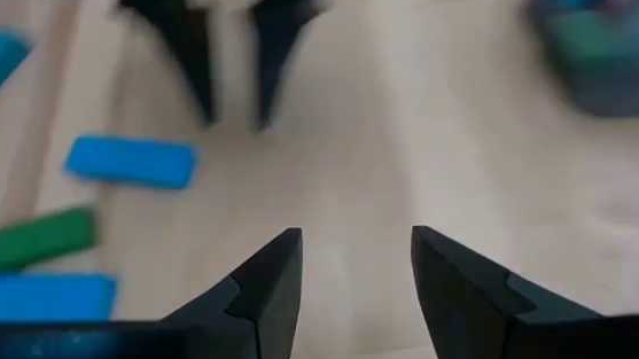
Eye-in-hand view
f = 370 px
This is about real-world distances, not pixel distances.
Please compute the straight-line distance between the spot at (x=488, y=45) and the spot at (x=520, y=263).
16.3 cm
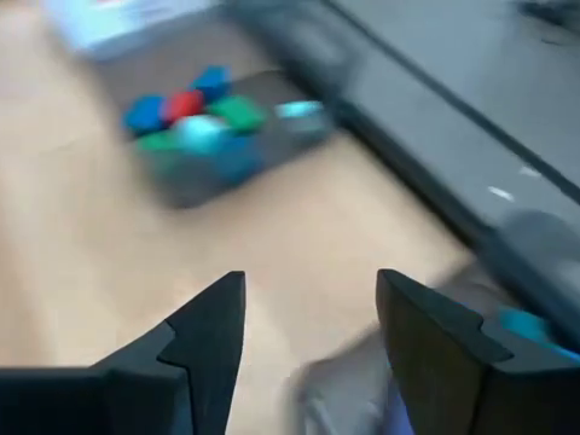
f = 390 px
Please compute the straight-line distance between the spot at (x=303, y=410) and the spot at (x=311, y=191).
17.2 cm
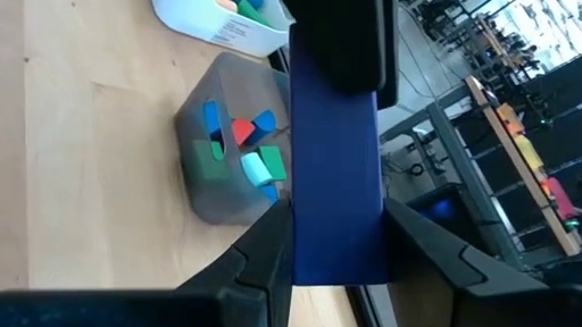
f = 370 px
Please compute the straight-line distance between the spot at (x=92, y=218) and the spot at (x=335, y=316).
25.8 cm
